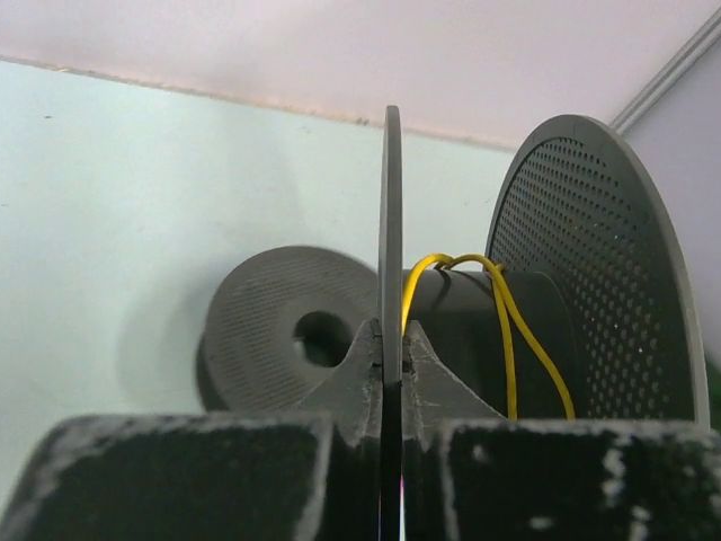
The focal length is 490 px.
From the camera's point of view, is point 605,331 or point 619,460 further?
point 605,331

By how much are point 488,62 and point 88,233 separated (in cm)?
58.8

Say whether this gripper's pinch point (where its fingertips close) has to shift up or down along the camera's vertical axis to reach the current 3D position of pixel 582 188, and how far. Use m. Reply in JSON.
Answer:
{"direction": "up", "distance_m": 0.045}

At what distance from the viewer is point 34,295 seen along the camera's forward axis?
425 mm

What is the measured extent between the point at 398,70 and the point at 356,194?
0.20 meters

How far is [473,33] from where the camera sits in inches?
26.70

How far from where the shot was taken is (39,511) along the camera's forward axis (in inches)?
1.27

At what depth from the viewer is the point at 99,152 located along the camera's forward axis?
1.741ft

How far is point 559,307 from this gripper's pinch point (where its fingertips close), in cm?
5.7

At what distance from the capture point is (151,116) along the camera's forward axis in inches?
23.08

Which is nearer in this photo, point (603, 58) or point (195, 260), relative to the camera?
point (195, 260)

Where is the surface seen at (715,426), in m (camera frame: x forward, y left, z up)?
(0.632, -0.497, -0.218)

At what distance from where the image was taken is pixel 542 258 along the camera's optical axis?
0.573 feet

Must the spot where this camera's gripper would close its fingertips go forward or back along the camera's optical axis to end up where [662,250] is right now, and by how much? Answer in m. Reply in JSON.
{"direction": "back", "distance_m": 0.044}

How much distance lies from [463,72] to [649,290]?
70.0 cm

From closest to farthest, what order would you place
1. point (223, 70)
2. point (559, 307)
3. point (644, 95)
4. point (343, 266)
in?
1. point (559, 307)
2. point (343, 266)
3. point (223, 70)
4. point (644, 95)

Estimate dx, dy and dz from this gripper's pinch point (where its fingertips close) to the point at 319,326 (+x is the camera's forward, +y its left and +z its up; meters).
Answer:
(0.307, 0.048, -0.033)

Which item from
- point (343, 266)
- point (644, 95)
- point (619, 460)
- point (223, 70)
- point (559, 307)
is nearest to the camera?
point (619, 460)

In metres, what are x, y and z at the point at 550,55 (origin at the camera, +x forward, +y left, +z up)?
(0.742, -0.301, 0.341)

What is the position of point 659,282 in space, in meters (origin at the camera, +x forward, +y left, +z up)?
(0.106, -0.069, -0.003)

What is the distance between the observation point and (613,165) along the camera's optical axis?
0.427ft

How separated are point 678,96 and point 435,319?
0.92 meters

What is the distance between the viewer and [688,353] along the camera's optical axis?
0.311 ft

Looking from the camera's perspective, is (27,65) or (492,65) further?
(492,65)

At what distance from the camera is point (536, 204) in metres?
0.18

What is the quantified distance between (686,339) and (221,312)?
1.170ft

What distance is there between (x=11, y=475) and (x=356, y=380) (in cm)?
37.1
